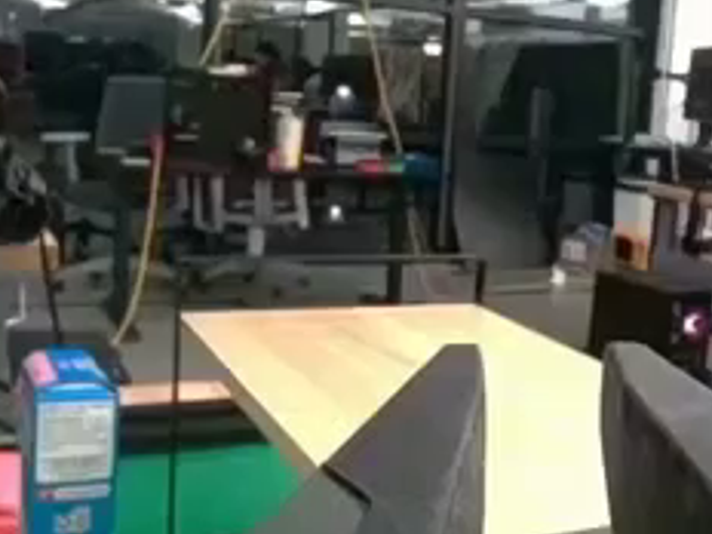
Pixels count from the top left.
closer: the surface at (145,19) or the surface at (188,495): the surface at (188,495)
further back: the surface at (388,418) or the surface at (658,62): the surface at (658,62)
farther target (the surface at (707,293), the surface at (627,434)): the surface at (707,293)
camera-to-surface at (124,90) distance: 12 ft
